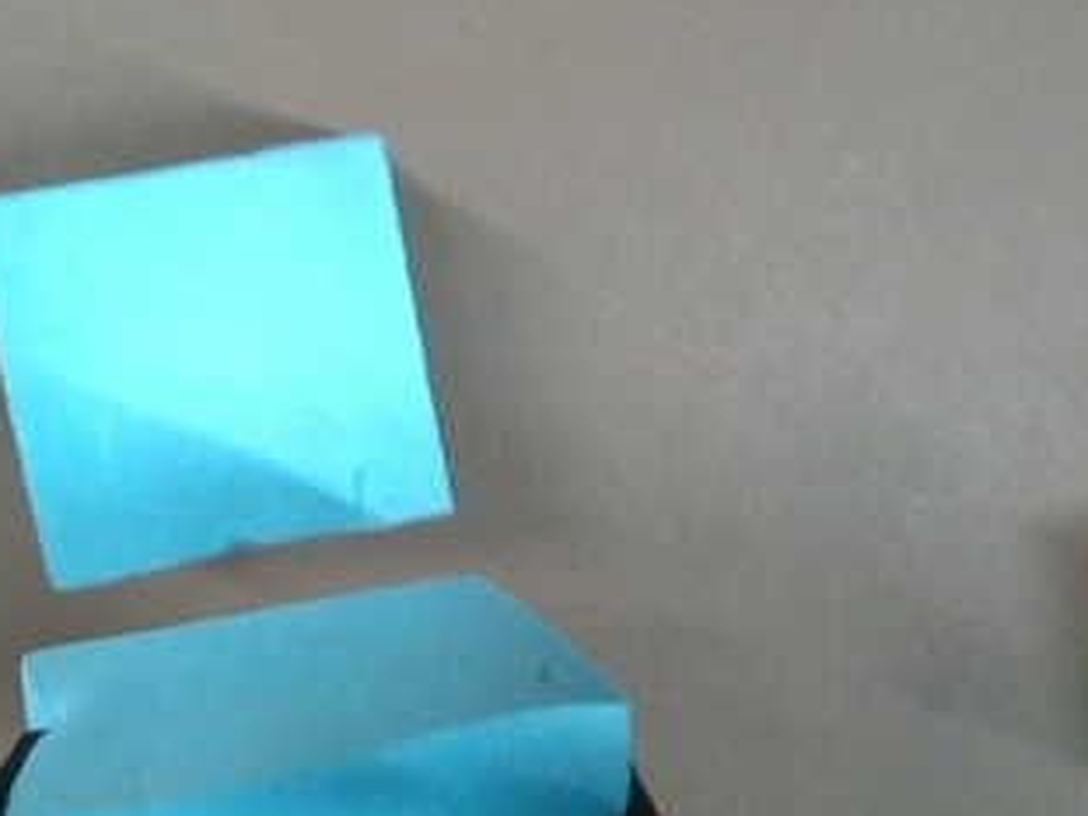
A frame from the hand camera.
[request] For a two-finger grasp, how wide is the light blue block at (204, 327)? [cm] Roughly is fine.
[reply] 6 centimeters
